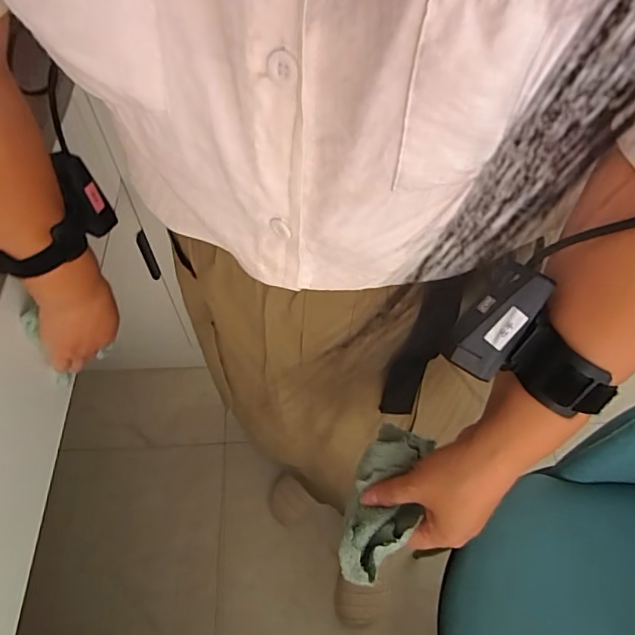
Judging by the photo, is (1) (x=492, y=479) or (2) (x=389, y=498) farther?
(2) (x=389, y=498)

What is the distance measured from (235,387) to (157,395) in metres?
0.732

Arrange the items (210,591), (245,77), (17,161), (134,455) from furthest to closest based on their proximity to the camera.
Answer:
1. (134,455)
2. (210,591)
3. (17,161)
4. (245,77)

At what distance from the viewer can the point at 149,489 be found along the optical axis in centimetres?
112.3

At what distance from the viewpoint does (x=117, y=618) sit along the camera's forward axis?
3.171ft

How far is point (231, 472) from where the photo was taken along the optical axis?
44.86 inches

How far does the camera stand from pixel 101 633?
3.101ft

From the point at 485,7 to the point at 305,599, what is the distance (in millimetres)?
1069

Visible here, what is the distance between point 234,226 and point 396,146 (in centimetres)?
11.1

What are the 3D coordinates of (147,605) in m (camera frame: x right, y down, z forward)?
(-0.366, 0.623, 0.990)

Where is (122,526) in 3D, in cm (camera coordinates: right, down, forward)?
(-44.6, 48.3, 107.0)

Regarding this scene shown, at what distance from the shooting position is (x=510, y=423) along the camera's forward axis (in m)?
0.285

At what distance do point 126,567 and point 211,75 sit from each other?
111.5cm

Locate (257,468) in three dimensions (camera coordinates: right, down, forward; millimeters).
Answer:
(-143, 367, 1131)

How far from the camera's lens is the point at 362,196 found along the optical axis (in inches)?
8.62

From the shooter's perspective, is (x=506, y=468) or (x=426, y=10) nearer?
(x=426, y=10)

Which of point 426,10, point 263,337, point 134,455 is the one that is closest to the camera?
point 426,10

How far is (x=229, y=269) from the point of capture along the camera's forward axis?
0.367 m

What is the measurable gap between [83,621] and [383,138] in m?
1.152

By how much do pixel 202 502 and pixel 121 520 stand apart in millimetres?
183

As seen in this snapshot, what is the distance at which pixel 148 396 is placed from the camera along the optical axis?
1219 mm

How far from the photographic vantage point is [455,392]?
0.474m

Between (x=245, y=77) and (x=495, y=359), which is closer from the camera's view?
(x=245, y=77)
